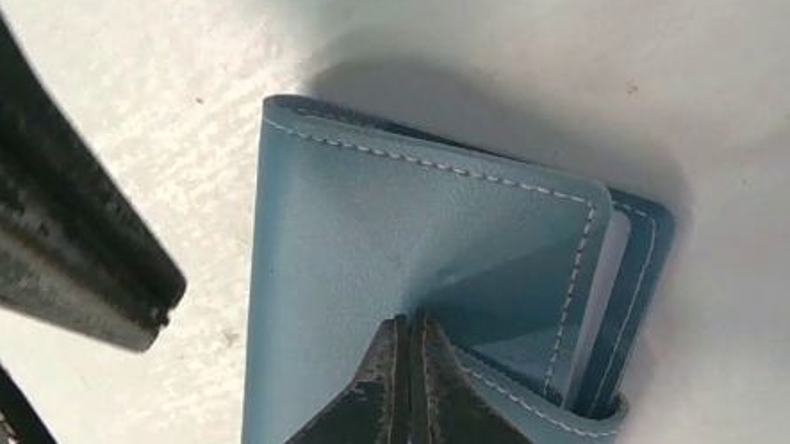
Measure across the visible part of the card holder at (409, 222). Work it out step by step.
Actual span ≈ 8.2 cm
Opposite edges: (253, 281), (648, 306)
Span in pixels = sqrt((648 - 253)^2 + (306 - 281)^2) = 396 px
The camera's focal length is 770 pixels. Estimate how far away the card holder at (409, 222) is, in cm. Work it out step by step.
Depth = focal length * actual span / span in pixels = 770 * 8.2 / 396 = 15.9 cm
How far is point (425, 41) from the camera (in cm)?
14.6
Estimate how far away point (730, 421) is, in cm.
15.5
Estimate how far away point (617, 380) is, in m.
0.154
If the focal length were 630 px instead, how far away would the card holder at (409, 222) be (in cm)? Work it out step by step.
Depth = focal length * actual span / span in pixels = 630 * 8.2 / 396 = 13.0 cm
